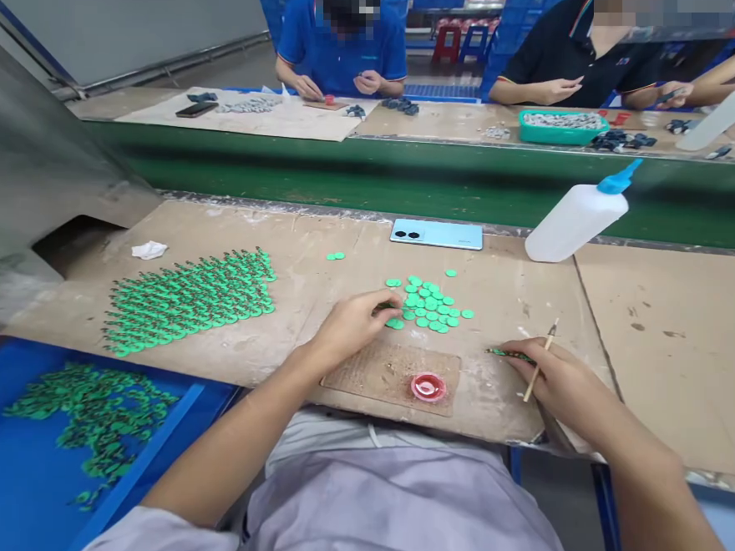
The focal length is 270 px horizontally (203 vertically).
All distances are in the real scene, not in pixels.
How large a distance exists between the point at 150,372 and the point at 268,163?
67.2 cm

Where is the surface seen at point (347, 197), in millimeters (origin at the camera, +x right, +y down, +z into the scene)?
(-44, -223, 568)

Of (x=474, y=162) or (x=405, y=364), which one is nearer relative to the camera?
(x=405, y=364)

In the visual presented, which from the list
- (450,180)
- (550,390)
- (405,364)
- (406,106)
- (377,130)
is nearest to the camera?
(550,390)

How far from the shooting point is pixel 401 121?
820mm

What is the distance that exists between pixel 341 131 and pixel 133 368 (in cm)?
93.7

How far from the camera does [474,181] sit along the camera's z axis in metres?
0.60

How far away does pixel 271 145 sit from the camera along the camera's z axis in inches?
28.37

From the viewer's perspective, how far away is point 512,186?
58.7 cm

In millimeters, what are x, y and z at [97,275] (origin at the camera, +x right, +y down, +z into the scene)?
(-460, 1, 458)

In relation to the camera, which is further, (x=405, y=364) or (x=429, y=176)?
(x=429, y=176)

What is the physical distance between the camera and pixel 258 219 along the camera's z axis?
53.2 cm

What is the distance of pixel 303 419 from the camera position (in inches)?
18.48

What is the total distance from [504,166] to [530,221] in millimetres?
251

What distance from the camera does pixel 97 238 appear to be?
510 mm

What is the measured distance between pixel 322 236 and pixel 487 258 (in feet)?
0.97

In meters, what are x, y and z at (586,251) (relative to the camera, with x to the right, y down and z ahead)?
(0.381, -0.056, 0.455)

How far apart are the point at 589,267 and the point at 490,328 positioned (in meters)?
0.23

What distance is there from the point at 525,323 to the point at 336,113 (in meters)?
0.99

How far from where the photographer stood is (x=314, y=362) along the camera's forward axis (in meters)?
0.29

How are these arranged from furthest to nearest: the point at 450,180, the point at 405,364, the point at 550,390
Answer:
the point at 450,180 → the point at 405,364 → the point at 550,390

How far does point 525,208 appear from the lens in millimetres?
533

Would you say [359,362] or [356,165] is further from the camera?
[356,165]
